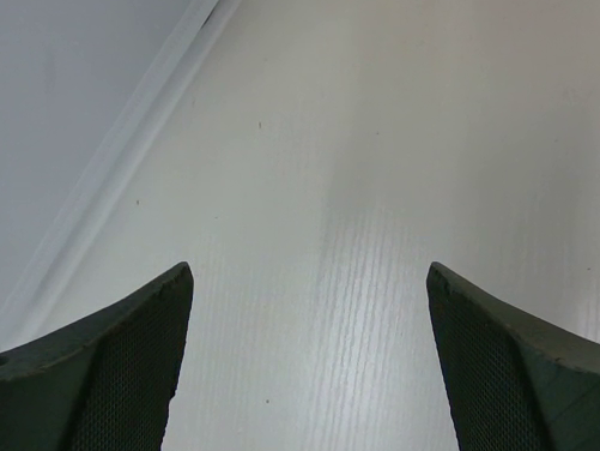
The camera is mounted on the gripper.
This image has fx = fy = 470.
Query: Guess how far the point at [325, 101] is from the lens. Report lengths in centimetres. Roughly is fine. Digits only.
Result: 29
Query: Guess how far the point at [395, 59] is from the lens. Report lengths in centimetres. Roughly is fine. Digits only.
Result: 27
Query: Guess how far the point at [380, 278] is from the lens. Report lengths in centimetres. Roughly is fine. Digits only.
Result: 27
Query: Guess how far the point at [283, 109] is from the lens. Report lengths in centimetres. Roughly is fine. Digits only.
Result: 31
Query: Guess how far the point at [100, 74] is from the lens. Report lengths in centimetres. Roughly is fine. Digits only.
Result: 29
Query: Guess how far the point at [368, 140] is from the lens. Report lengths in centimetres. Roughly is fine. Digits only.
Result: 28
